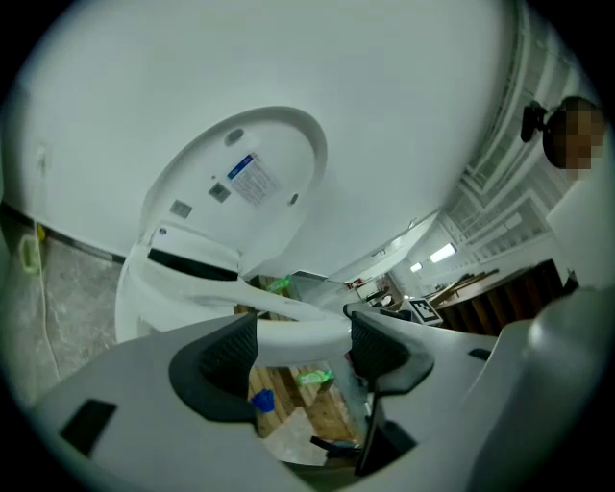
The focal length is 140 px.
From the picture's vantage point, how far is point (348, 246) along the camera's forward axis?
1.416 metres

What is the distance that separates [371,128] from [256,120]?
429mm

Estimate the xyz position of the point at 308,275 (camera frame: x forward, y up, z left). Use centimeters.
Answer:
(169.5, -35.0, -3.6)

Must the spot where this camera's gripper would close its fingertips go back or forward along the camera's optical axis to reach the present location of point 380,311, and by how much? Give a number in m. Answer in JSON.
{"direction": "forward", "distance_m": 0.102}

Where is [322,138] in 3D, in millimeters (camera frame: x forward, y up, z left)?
(366, 308, -48)

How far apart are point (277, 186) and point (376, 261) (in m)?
2.642

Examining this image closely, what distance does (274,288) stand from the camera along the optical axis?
1.090m

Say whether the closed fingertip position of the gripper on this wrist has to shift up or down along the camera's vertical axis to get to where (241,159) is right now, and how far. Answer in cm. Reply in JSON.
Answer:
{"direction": "up", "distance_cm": 27.4}

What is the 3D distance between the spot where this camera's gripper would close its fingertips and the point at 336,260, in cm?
160.4

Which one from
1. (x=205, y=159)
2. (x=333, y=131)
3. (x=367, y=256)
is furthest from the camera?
(x=367, y=256)

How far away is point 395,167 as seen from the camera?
689 millimetres

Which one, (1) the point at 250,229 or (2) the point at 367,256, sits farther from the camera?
(2) the point at 367,256

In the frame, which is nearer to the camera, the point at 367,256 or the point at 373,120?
the point at 373,120

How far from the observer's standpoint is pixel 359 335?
74 mm

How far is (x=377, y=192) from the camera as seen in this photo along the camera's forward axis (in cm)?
83.3

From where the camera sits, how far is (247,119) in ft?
0.835

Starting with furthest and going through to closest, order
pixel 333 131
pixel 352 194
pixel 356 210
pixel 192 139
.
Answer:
pixel 356 210 > pixel 352 194 > pixel 333 131 > pixel 192 139

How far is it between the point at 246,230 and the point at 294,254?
24.62 inches

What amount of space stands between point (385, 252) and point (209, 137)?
258.5 cm

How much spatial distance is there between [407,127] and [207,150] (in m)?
0.773

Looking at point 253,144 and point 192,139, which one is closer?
point 192,139

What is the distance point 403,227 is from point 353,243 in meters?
0.835

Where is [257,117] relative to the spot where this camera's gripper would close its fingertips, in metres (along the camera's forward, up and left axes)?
(0.153, 0.347, 0.119)

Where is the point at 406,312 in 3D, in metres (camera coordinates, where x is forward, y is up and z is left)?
(0.212, -0.117, -0.176)

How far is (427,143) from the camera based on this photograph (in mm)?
586

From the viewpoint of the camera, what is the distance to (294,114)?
290 mm

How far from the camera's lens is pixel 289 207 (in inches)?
20.13
